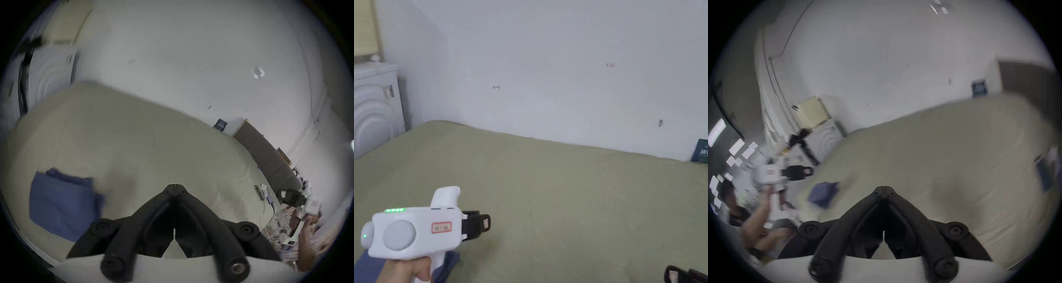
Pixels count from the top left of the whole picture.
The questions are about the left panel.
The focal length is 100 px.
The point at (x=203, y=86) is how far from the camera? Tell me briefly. The point at (x=203, y=86) sits 990 mm from the camera.
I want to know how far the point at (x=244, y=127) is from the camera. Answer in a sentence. The range from the camera to the point at (x=244, y=127) is 1230 mm.
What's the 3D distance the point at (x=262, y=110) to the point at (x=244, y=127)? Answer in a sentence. The distance separating the point at (x=262, y=110) and the point at (x=244, y=127) is roughly 585 mm.
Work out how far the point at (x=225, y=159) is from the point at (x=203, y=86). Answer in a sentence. The vector from the point at (x=225, y=159) to the point at (x=203, y=86) has a length of 772 mm.
